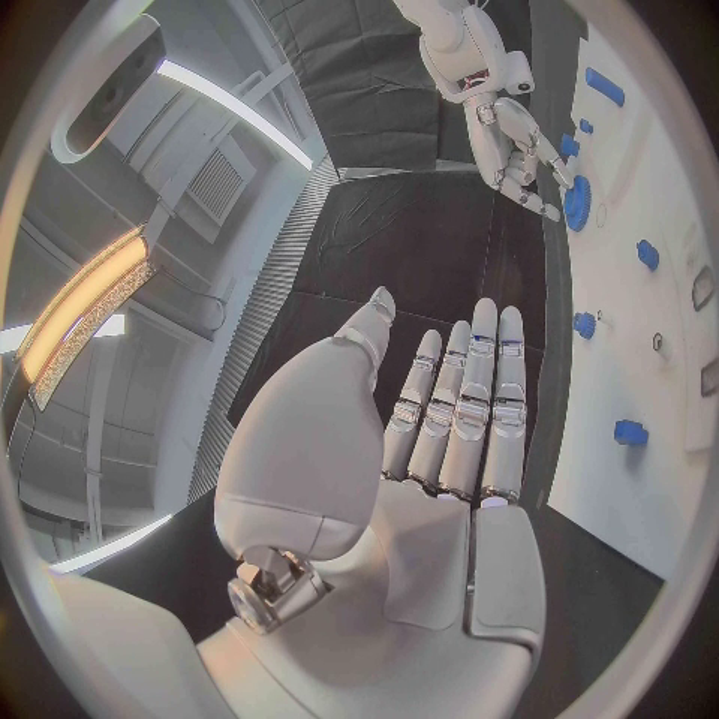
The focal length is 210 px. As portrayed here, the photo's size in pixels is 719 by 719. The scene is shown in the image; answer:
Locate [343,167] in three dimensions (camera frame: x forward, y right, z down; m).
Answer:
(1.220, -0.138, -1.128)

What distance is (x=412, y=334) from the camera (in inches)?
31.02

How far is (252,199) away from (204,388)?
1471 mm

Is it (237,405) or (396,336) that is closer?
(396,336)

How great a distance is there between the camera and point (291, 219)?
59.44 inches

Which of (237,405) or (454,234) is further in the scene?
(237,405)

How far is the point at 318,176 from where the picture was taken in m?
1.557

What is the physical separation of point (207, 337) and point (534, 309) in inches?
86.08

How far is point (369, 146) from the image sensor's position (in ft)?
3.394

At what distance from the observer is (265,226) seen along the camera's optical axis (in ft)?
5.250

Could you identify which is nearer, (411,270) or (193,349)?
(411,270)

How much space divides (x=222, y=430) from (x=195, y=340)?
0.773 m

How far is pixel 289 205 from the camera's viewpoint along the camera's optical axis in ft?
5.364

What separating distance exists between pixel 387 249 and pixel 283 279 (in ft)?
2.474

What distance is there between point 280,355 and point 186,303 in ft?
4.300

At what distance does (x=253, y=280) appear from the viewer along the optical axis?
1516 mm

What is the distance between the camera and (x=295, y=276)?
1216 millimetres

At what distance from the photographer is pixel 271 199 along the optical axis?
1.619m

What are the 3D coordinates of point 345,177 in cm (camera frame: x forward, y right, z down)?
(129.8, -13.3, -111.0)

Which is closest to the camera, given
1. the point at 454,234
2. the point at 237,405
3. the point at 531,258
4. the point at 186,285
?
the point at 531,258

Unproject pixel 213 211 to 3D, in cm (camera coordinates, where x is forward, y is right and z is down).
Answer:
(127.4, -126.9, -101.4)

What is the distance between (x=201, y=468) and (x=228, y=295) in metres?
1.194

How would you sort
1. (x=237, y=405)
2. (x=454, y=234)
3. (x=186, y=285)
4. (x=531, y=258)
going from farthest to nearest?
(x=186, y=285), (x=237, y=405), (x=454, y=234), (x=531, y=258)
